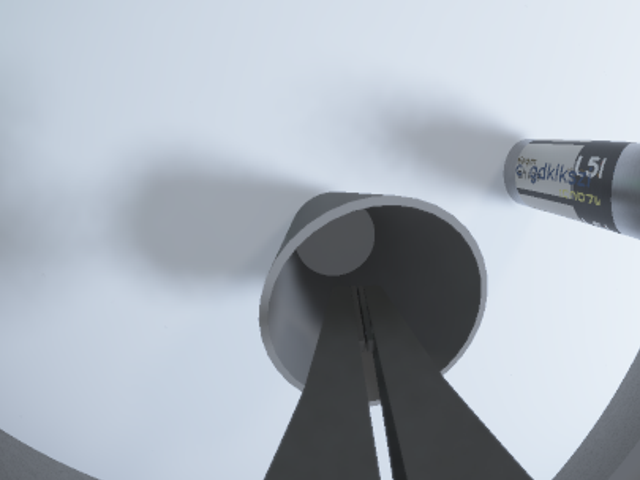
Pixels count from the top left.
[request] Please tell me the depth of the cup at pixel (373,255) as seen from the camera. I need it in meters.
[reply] About 0.218 meters from the camera.
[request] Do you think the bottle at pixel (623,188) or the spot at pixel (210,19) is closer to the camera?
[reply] the bottle at pixel (623,188)
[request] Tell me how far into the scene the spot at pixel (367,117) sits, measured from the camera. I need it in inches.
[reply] The depth is 8.0 inches.
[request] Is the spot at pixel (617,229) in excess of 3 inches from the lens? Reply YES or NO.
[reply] YES
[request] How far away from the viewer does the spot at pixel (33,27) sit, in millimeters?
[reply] The camera is 152 millimeters from the spot at pixel (33,27).
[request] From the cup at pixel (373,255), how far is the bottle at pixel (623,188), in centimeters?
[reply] The distance is about 15.9 centimeters.
